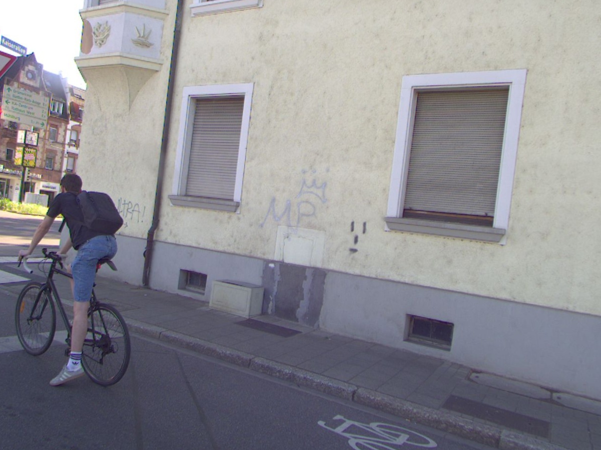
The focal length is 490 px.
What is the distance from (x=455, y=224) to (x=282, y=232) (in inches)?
101

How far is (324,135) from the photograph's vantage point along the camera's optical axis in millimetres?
7437

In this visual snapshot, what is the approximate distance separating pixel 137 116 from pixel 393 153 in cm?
512

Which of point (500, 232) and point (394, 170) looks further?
point (394, 170)

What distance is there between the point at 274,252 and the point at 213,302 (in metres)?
1.21

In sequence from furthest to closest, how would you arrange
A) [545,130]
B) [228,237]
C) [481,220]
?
[228,237] → [481,220] → [545,130]

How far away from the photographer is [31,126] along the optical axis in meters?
10.5

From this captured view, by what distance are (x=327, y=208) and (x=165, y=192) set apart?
3.26 meters

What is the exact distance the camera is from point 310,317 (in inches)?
287

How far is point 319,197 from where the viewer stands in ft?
24.3

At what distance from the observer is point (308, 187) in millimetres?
7516

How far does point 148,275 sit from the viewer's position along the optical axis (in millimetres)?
8761

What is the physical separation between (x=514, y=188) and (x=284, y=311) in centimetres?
356

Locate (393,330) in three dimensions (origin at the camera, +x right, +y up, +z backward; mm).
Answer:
(1248, -1366, -6706)

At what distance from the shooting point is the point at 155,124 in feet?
29.9

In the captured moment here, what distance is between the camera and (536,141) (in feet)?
20.2

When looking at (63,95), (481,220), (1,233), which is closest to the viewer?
(481,220)

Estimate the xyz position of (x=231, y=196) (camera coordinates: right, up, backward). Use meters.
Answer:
(-1.20, 0.48, -8.38)

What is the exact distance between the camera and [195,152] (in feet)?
28.9

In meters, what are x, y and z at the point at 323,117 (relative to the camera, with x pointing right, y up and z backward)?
(0.34, 1.55, -7.46)

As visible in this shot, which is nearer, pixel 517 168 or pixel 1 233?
pixel 517 168

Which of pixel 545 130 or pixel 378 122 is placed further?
pixel 378 122

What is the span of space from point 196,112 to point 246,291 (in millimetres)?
3476
